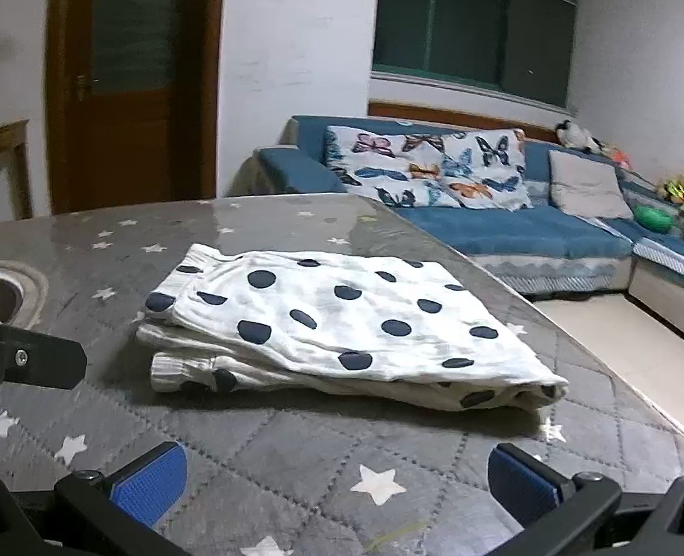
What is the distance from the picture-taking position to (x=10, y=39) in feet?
5.383

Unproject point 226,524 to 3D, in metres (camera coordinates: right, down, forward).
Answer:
(-0.059, 0.123, 0.206)

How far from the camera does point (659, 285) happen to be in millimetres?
2079

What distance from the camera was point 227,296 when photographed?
35.9 centimetres

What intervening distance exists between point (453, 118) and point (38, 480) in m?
3.136

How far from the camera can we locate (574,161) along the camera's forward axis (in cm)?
268.0

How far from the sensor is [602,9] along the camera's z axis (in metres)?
2.914

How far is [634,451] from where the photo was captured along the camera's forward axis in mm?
280

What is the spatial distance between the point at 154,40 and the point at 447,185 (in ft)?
5.684

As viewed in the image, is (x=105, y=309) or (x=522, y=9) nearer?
(x=105, y=309)

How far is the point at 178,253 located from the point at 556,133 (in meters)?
3.269

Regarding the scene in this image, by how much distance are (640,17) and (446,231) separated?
105.37 inches

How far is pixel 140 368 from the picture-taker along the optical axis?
0.330m

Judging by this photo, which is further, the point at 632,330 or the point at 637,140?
the point at 637,140

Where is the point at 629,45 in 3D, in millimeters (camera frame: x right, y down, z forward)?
(2179, -1859, 2762)

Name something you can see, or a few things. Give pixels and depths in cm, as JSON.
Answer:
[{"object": "blue corner sofa", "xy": [526, 225], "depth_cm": 215.2}]

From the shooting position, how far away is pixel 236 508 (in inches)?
8.51
